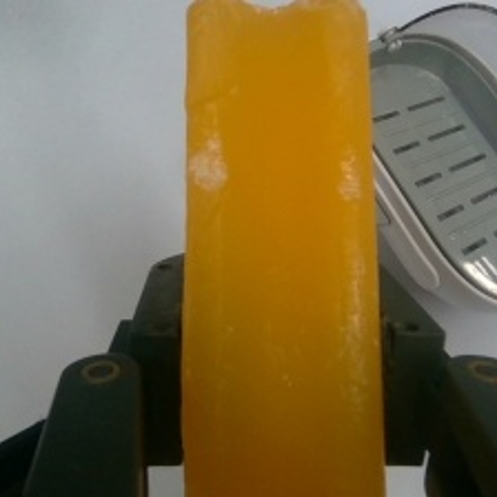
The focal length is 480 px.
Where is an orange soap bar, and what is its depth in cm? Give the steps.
Location: (280, 351)
Edge pixels: (187, 268), (375, 263)
Size in pixels = √((375 - 187)² + (268 - 263)²) = 188 px
Actual size ≈ 2.9 cm
Distance = focal length × actual size / size in pixels = 480 × 2.9 / 188 = 7.4 cm
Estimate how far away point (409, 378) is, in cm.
7.7
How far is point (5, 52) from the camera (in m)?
0.250
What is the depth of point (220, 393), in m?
0.072
